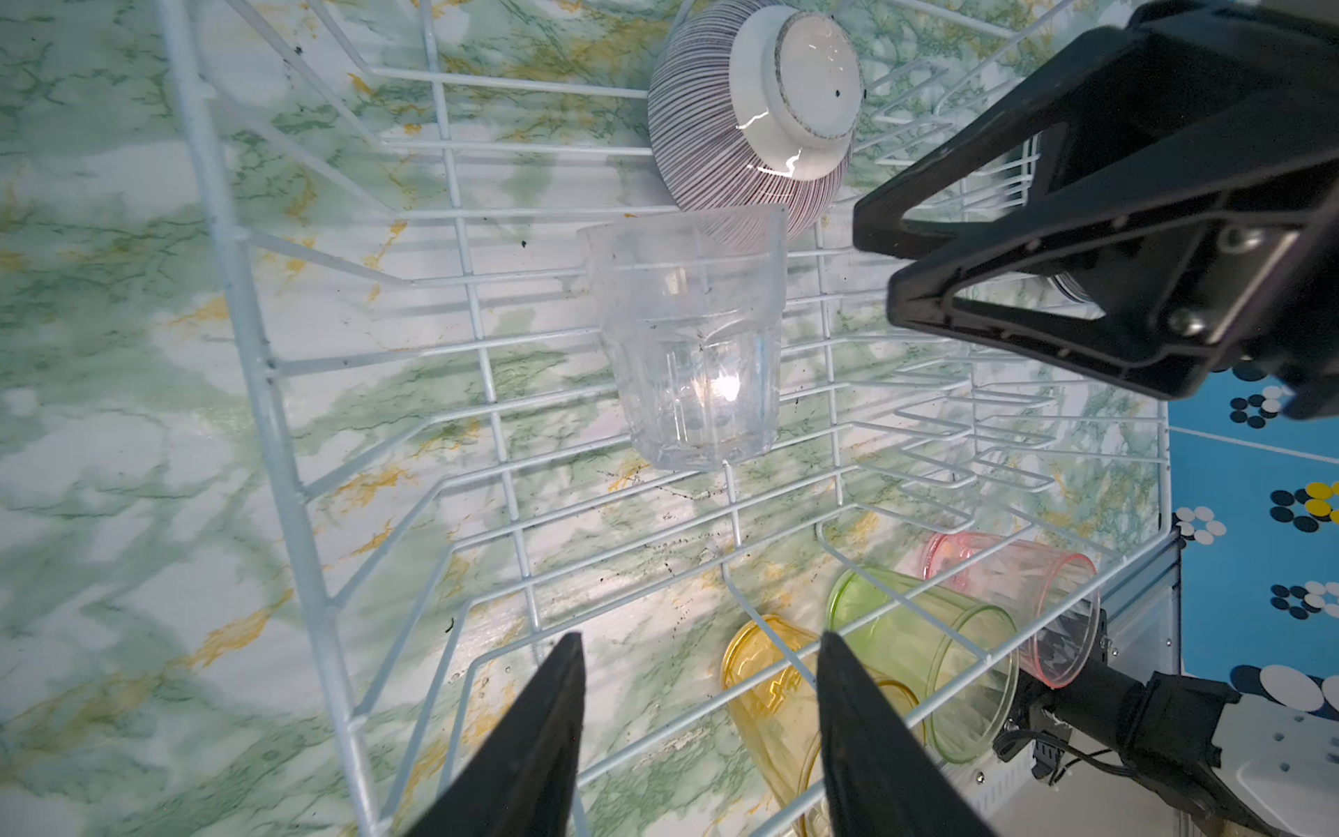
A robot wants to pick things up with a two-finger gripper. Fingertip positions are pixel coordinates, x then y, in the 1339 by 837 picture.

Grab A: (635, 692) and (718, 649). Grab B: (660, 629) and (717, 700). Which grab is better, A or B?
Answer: B

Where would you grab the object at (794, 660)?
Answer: [[677, 644], [688, 691]]

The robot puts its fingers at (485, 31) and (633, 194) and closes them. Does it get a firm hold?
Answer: No

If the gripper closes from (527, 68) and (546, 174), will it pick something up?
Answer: Yes

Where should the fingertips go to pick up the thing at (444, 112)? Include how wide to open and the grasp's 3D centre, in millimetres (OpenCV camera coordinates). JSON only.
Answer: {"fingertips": [[527, 59], [547, 183]], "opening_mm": 52, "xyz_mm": [-76, -117, 221]}

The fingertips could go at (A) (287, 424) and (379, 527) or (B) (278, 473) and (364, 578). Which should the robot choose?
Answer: A

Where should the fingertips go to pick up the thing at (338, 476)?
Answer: [[330, 445], [367, 493]]

